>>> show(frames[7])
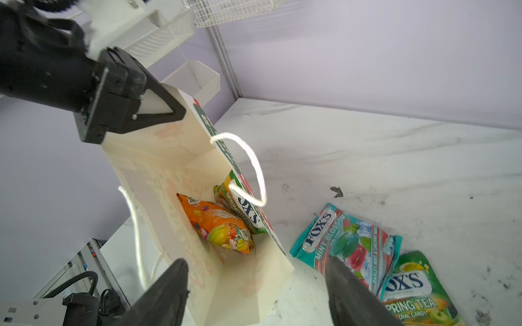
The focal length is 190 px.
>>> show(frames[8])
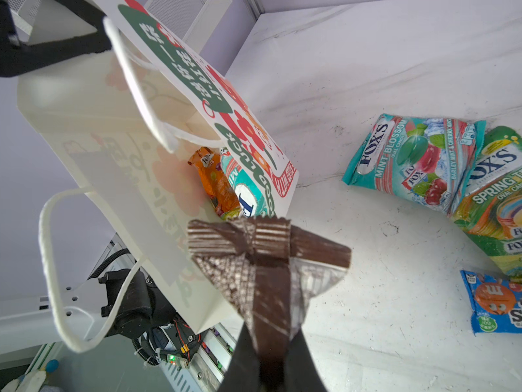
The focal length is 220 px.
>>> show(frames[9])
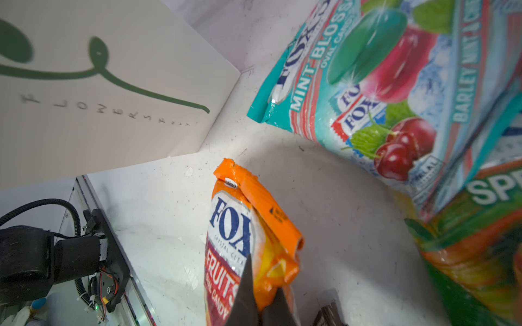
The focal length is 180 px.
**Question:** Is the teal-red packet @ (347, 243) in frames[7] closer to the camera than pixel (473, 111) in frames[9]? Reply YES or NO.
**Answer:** NO

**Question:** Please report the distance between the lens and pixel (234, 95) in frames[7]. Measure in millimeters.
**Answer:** 868

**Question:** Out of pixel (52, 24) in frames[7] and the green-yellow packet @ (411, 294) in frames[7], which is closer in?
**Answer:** pixel (52, 24) in frames[7]

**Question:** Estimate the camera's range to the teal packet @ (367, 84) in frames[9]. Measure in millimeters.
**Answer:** 102

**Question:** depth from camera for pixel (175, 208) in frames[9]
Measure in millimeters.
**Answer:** 251

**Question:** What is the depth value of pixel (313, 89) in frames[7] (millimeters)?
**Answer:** 649

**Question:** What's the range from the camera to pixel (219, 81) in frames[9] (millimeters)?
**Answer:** 187

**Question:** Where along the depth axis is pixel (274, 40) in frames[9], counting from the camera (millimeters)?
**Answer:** 203

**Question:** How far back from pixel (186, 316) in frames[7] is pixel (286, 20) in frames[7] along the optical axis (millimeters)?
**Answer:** 166

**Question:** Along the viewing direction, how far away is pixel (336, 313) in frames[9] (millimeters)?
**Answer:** 126

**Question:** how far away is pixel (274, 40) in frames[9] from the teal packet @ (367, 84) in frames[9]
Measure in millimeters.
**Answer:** 138

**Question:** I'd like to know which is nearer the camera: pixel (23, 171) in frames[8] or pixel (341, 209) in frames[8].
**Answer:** pixel (341, 209) in frames[8]

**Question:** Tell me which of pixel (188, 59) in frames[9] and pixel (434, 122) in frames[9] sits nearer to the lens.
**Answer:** pixel (434, 122) in frames[9]

